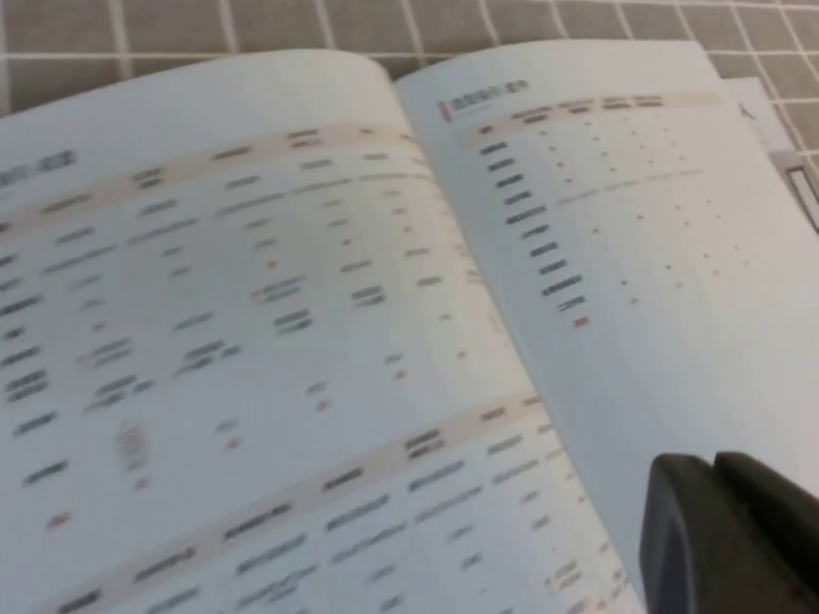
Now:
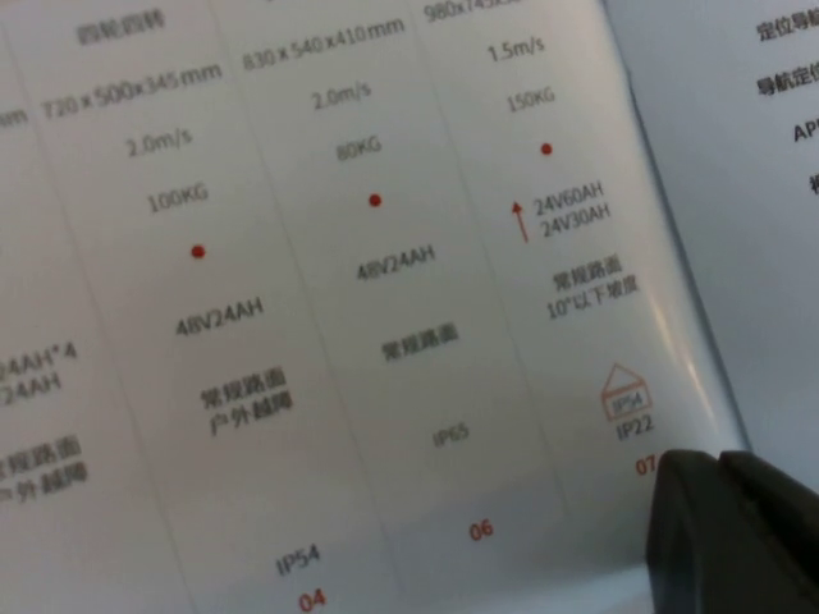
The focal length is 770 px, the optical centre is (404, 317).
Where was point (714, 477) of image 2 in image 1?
on the gripper
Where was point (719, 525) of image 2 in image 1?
on the gripper
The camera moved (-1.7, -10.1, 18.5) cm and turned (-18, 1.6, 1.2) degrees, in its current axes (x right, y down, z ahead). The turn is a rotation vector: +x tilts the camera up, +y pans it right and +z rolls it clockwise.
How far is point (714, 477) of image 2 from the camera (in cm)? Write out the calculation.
Same point in image 1: it moves with the camera, so can't triangulate
Depth by eye ≈ 10.1 cm
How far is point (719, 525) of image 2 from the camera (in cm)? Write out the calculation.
Same point in image 1: it moves with the camera, so can't triangulate
Depth by eye ≈ 8.8 cm
